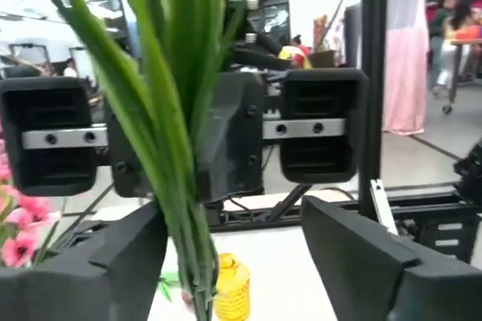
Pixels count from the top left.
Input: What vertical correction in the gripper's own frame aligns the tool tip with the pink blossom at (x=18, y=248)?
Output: Down: 3.5 in.
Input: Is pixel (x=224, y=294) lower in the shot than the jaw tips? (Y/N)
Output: Y.
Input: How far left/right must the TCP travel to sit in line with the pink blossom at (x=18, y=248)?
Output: Left: 6.5 in.
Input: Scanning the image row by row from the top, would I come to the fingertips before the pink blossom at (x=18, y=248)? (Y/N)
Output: Y.
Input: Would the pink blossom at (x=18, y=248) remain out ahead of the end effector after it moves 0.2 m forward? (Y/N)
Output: N.
